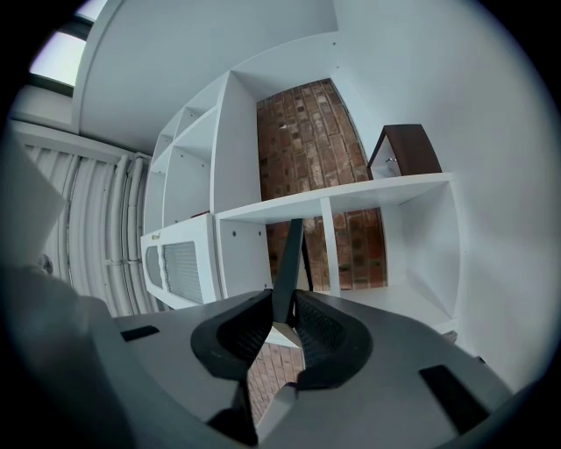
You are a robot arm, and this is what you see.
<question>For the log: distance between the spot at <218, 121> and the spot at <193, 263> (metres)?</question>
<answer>Somewhere around 0.42 m.</answer>
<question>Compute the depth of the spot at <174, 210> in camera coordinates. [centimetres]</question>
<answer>Depth: 45 cm.</answer>
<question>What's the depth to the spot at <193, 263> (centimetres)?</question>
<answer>Roughly 30 cm from the viewpoint.</answer>
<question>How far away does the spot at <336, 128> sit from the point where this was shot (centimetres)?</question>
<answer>Depth: 48 cm.</answer>
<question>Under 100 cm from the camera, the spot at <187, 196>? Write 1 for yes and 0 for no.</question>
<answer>1</answer>
